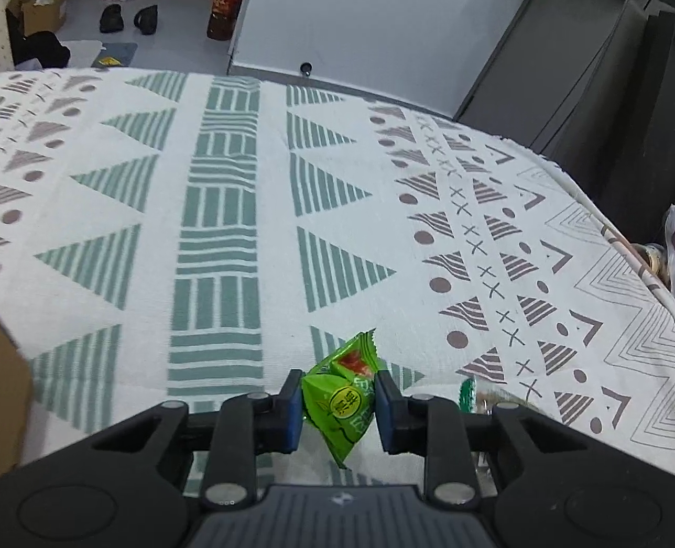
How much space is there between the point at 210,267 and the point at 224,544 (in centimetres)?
21.0

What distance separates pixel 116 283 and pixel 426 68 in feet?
4.675

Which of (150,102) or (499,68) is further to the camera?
(499,68)

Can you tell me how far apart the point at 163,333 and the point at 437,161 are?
12.57 inches

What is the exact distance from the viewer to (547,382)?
264mm

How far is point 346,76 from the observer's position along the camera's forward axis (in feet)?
4.318

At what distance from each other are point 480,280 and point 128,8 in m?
2.203

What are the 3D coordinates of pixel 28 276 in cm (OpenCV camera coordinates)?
(-19.4, 0.0, 18.8)

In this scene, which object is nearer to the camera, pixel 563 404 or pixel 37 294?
pixel 37 294

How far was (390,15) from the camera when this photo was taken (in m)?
1.116

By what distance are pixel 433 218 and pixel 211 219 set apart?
188 mm

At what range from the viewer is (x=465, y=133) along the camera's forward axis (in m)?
0.468

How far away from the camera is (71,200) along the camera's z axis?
23.5cm

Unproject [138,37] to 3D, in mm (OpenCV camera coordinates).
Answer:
(-865, -1035, 1302)

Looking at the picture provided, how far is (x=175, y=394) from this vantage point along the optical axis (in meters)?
0.185

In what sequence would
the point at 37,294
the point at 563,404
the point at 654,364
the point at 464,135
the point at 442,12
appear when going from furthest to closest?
the point at 442,12 > the point at 464,135 > the point at 654,364 > the point at 563,404 > the point at 37,294

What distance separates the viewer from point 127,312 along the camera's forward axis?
203 millimetres

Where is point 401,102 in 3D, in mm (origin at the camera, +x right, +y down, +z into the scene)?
(247, -671, 1412)

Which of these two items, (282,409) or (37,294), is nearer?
(282,409)

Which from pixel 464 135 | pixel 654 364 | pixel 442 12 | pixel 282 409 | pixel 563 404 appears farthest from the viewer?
pixel 442 12

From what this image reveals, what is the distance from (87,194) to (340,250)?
19.6cm

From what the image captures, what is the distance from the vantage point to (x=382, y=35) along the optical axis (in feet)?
3.878

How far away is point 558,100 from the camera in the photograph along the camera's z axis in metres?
0.962
